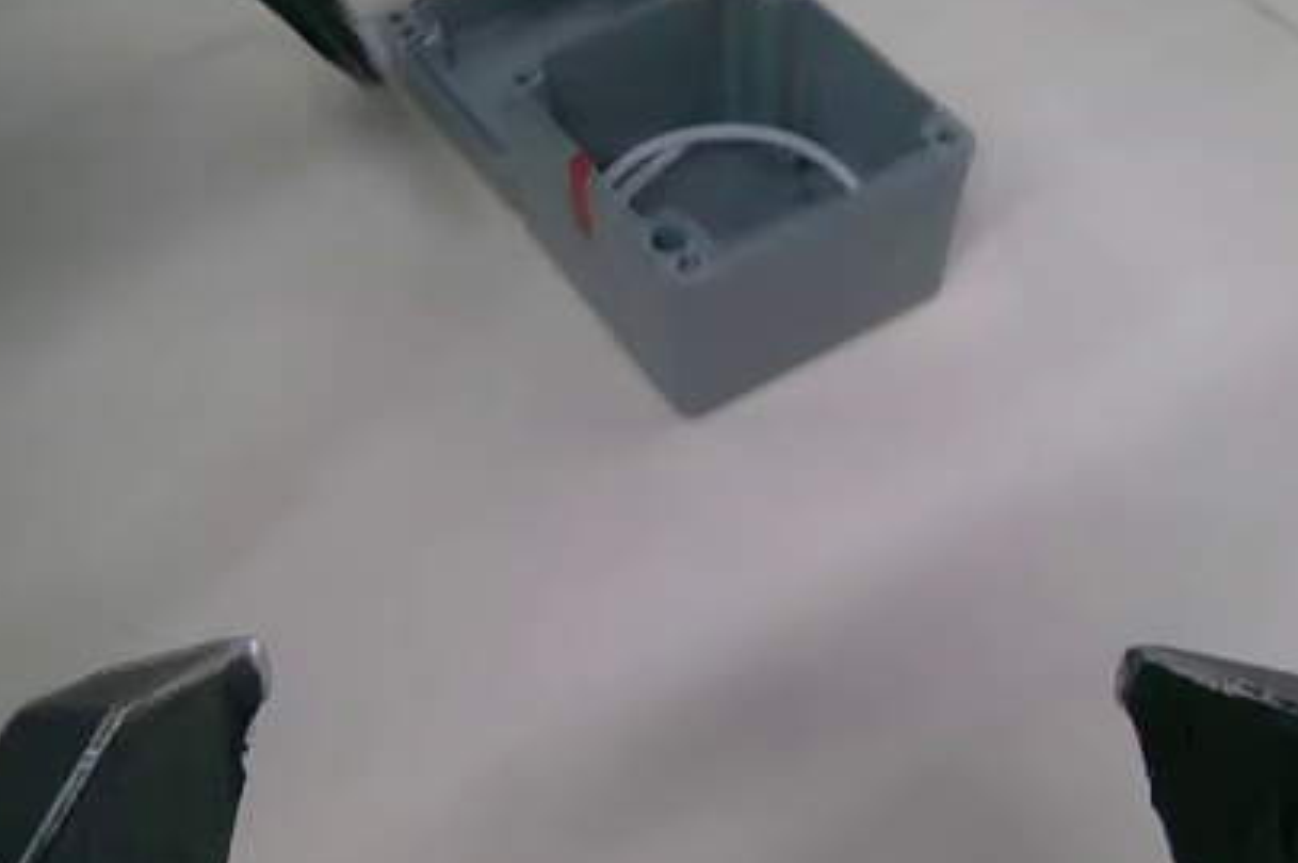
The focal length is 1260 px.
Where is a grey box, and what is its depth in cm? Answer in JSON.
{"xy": [736, 263], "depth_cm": 24.0}
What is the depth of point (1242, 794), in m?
0.086
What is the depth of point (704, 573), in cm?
24.5
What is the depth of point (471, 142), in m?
0.306
